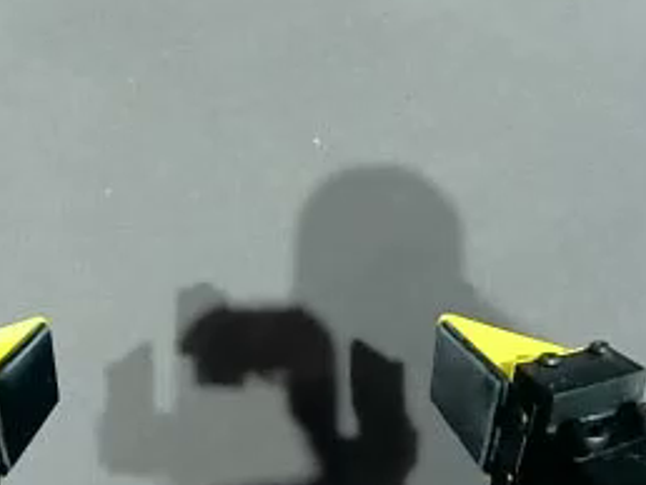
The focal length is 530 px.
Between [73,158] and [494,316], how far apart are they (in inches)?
8.21

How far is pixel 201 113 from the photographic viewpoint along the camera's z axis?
23.5cm

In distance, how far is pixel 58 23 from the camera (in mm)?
238

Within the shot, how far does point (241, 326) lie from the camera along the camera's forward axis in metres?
0.225

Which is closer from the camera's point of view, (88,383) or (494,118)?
(88,383)

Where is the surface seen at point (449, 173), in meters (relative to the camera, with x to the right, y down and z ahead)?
(0.058, -0.030, 0.237)

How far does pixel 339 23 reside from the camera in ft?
0.799

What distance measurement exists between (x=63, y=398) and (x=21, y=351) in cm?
15.4

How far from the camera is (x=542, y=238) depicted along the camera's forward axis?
0.772ft

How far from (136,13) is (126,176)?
0.087m

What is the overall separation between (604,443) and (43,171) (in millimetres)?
247

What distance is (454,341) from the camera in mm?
115

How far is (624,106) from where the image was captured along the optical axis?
24.5 cm

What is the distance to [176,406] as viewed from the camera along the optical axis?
22.0cm

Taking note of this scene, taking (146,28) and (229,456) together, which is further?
(146,28)

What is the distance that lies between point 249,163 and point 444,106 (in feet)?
0.313

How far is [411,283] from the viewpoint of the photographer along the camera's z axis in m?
0.231

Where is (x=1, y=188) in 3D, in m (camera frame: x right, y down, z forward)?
(-0.158, -0.021, 0.227)

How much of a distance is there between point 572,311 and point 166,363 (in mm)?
185

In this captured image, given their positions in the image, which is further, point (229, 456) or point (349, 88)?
point (349, 88)

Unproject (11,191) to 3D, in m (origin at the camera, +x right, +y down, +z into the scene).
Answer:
(-0.151, -0.020, 0.227)
